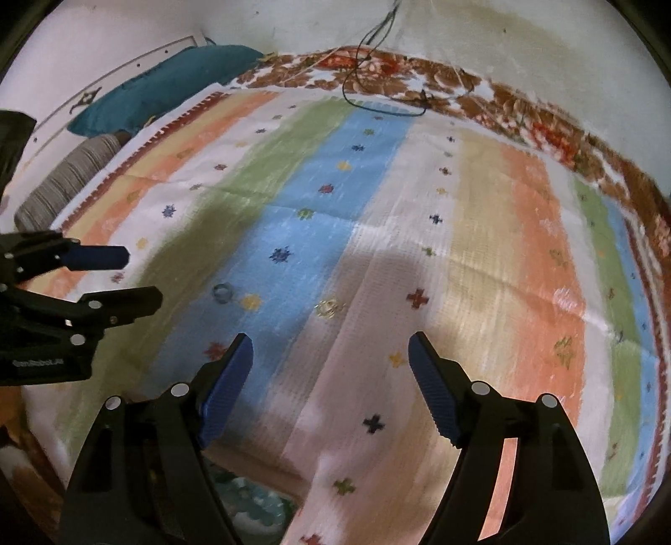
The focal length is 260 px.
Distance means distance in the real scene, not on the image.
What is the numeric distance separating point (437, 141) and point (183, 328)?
472mm

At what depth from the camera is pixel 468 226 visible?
27.6 cm

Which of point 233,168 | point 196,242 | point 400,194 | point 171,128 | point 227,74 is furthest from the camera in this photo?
point 227,74

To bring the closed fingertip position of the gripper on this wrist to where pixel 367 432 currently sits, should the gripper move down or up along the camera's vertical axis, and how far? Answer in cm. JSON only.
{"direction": "down", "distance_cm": 8.2}

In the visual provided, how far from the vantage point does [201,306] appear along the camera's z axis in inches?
8.85

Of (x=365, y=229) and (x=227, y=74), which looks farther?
(x=227, y=74)

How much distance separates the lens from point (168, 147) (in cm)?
42.0

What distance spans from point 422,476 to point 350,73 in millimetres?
857

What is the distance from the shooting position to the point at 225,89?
1.973 ft

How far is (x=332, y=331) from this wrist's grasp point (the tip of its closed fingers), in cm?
8.5

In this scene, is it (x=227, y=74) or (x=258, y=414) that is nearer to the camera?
(x=258, y=414)

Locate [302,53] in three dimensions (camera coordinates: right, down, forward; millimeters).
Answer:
(-113, -789, 664)

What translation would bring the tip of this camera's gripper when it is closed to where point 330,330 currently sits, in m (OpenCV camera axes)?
(-0.005, 0.011, 0.084)

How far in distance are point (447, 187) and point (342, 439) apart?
1.060ft

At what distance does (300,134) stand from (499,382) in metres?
0.451

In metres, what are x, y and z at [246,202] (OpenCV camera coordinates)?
(-0.111, -0.090, 0.304)

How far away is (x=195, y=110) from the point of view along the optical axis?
534 mm

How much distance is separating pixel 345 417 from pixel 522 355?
0.174m

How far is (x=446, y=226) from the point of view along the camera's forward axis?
275 millimetres

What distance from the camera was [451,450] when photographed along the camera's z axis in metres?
0.151

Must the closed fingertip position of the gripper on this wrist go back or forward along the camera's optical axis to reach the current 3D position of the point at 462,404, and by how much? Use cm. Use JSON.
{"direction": "back", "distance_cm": 6.0}

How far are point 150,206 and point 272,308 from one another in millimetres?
271

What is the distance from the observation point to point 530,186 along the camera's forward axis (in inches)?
13.17

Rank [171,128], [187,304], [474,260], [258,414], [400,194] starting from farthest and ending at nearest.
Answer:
[171,128]
[400,194]
[474,260]
[187,304]
[258,414]

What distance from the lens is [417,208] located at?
0.957ft

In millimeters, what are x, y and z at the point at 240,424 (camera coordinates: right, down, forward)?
(-74, 119, 169)

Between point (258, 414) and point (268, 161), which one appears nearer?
point (258, 414)
